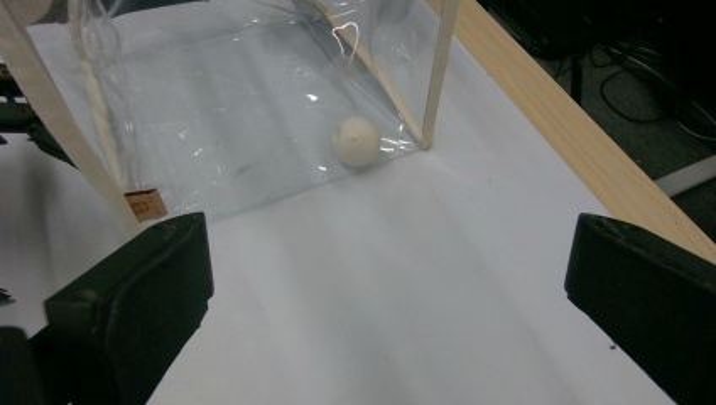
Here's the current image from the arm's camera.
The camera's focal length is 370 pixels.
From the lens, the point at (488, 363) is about 245 mm away.
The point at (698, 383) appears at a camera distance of 63 mm.
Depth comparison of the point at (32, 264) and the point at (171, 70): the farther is the point at (171, 70).
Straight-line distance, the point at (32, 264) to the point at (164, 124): 140 mm.
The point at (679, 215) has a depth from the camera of 352 mm.
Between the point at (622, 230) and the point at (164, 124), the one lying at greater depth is the point at (164, 124).
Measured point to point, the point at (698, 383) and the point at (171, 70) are 401 mm apart.
